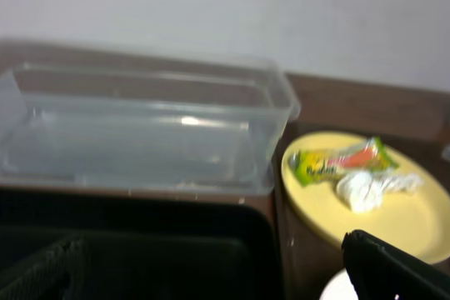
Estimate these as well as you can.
fingertips—the plate @ column 415, row 222 distance? Roughly is fine. Use a full sentence. -> From the fingertips, the distance to the plate @ column 415, row 222 comes to 11 in.
